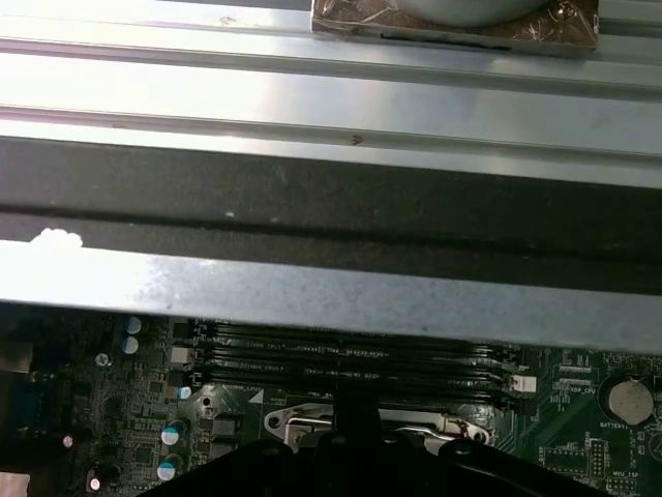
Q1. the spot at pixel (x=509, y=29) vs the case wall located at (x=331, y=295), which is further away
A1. The spot at pixel (x=509, y=29)

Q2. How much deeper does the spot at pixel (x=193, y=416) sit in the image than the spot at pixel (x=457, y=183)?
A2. 0.142 m

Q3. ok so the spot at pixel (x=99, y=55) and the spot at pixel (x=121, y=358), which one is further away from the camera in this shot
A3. The spot at pixel (x=99, y=55)

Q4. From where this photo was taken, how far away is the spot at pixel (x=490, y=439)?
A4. 0.186 m

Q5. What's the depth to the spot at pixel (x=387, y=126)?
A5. 0.232 m

